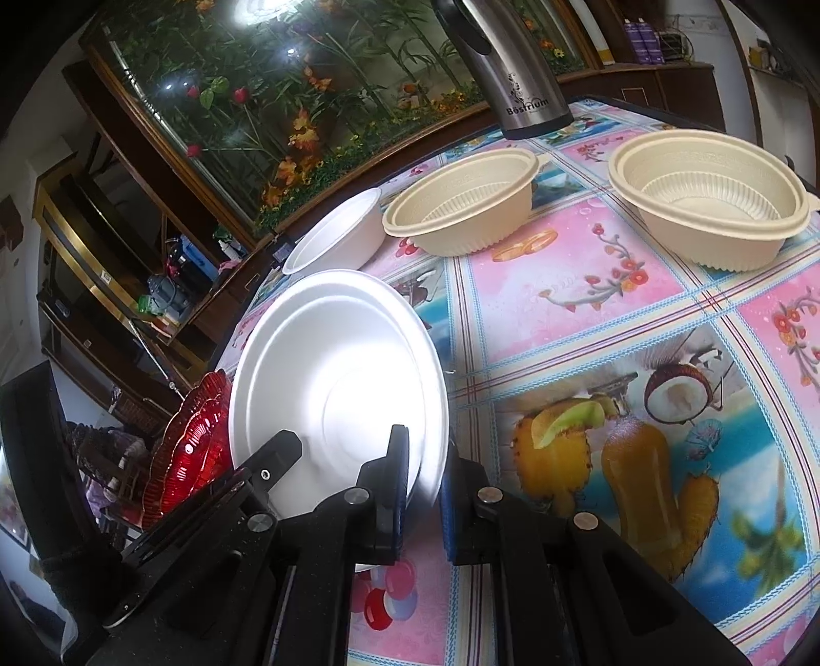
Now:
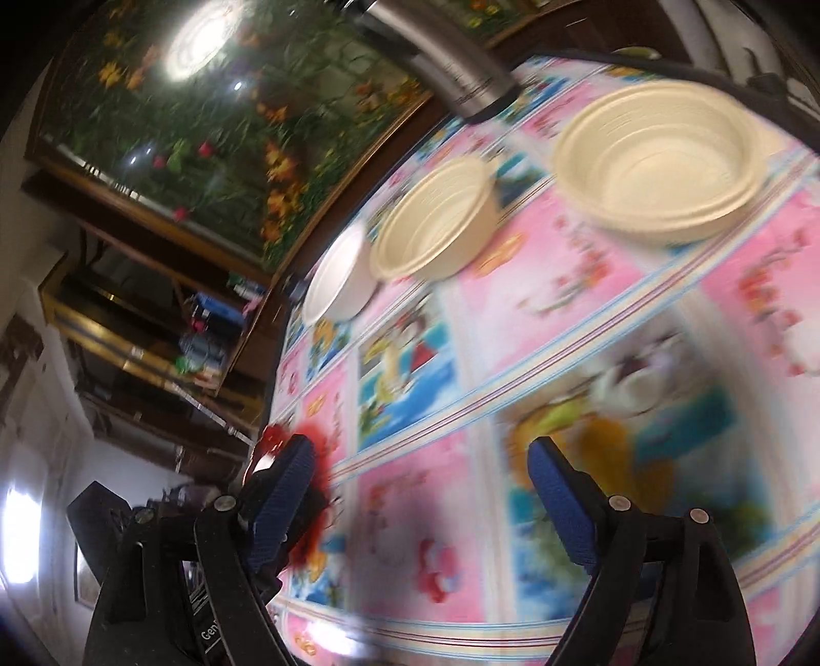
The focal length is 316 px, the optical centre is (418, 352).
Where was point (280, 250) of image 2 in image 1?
[275, 218]
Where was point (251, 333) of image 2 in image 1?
[220, 291]
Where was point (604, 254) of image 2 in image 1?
[641, 265]
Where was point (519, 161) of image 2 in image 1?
[558, 174]
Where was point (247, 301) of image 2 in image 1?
[226, 259]
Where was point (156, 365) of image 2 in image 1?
[120, 297]
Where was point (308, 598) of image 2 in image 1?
hidden
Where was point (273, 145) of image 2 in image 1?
[305, 112]
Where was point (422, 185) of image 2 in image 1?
[454, 167]
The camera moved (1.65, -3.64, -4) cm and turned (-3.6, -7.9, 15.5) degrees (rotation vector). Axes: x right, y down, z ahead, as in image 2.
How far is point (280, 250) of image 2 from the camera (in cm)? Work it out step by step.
Same point in image 1: (275, 218)
Lens distortion: too large to triangulate
Estimated depth ≈ 140.0 cm
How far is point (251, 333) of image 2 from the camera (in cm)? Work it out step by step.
Same point in image 1: (220, 291)
Lens distortion: too large to triangulate
Estimated depth ≈ 150.4 cm
